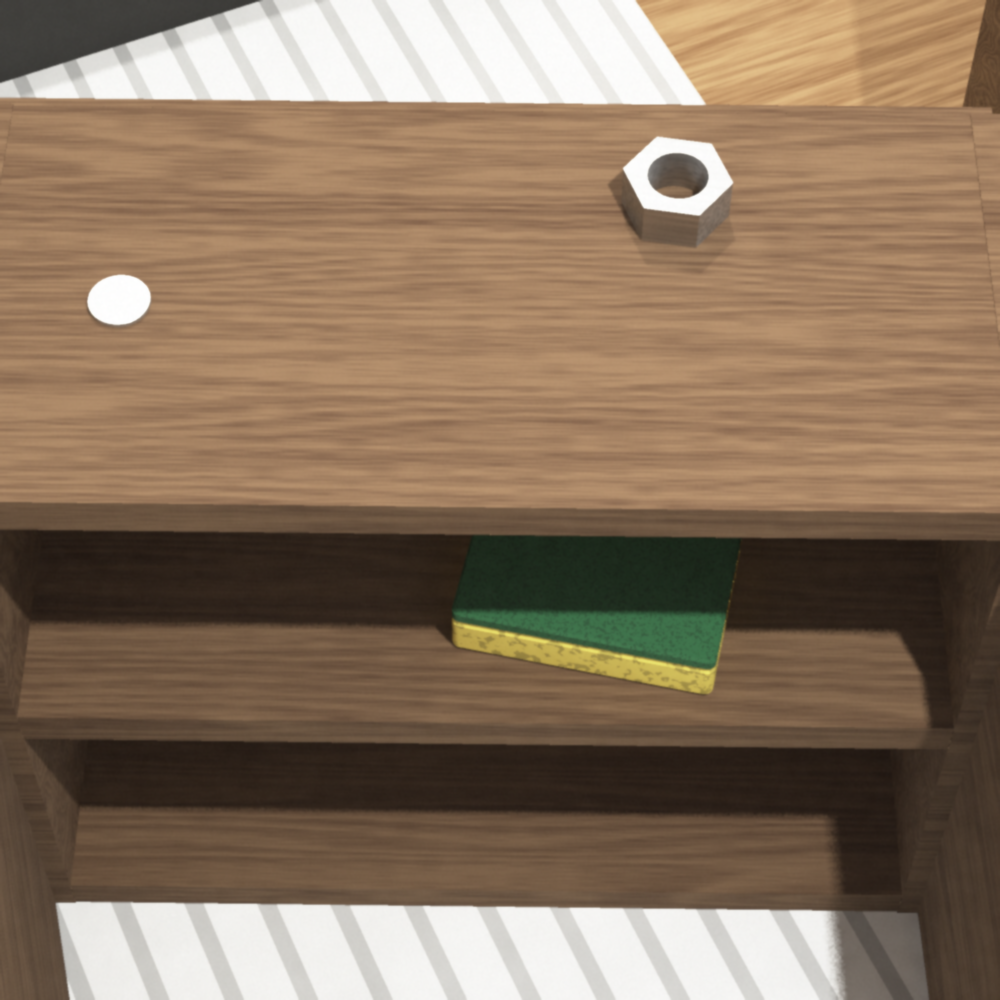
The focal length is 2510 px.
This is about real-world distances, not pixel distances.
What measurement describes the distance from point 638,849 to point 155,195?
344 millimetres

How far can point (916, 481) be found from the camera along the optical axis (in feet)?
2.60

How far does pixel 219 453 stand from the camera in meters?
0.80

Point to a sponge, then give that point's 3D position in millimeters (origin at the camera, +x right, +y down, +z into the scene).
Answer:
[601,603], at (36, 37, 899)

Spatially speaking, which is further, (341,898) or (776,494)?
(341,898)

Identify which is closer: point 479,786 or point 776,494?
point 776,494

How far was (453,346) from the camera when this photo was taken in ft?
2.69

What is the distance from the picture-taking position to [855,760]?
1.05 metres

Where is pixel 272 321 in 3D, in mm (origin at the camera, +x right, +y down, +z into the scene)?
(-75, -59, 827)

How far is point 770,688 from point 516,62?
0.49 metres

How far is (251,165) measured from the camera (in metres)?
0.87

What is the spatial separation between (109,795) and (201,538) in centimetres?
15.1

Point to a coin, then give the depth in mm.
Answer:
(119, 301), 829 mm

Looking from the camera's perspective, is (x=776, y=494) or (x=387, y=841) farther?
(x=387, y=841)

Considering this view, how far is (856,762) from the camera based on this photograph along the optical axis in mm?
1046

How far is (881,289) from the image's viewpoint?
32.89 inches

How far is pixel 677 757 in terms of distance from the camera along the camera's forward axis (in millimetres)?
1048

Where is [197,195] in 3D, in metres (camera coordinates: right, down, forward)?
(-0.103, -0.104, 0.858)
